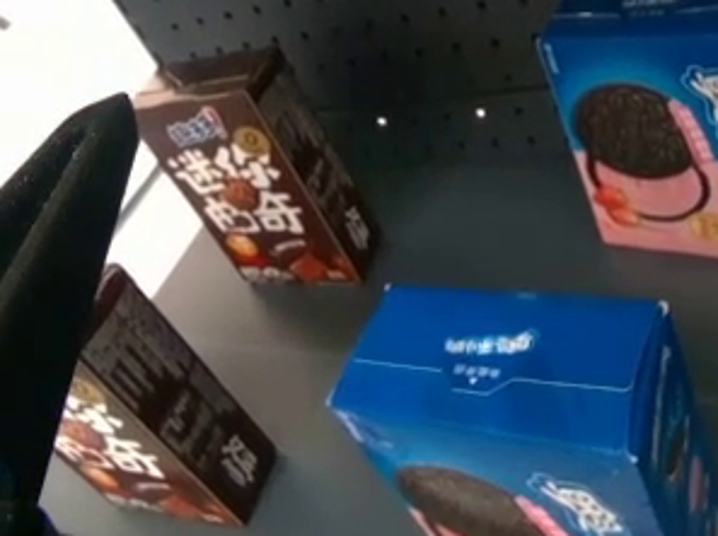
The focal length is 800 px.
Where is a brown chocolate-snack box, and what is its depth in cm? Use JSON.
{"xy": [240, 146], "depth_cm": 43.7}
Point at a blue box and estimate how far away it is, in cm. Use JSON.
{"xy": [513, 397], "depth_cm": 22.2}
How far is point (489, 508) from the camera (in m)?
0.255
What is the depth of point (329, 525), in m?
0.373
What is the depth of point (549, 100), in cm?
46.9
